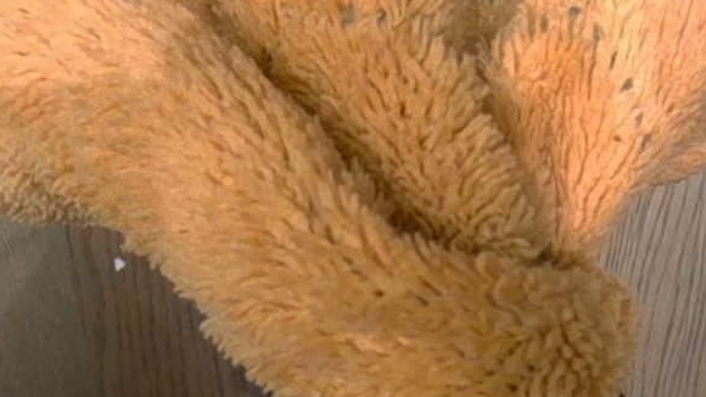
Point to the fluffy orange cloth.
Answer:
[352,185]

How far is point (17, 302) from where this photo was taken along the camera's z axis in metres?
0.478

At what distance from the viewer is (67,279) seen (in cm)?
47.3

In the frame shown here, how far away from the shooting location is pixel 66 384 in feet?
1.621

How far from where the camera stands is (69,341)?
0.485 meters

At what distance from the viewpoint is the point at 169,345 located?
1.590ft

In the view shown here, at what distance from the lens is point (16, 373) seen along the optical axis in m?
0.492

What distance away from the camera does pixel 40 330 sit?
19.03 inches
